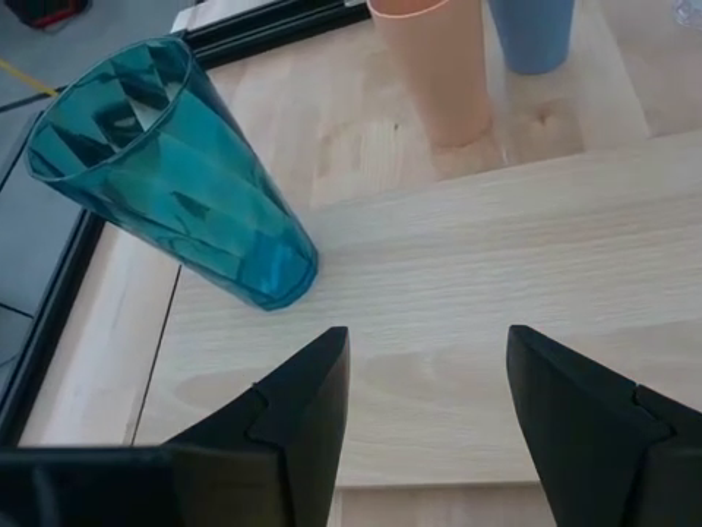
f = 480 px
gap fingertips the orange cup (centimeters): 27
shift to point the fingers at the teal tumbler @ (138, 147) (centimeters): 11 left and 4 up
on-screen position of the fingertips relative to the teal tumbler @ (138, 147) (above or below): below
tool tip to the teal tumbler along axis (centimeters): 10
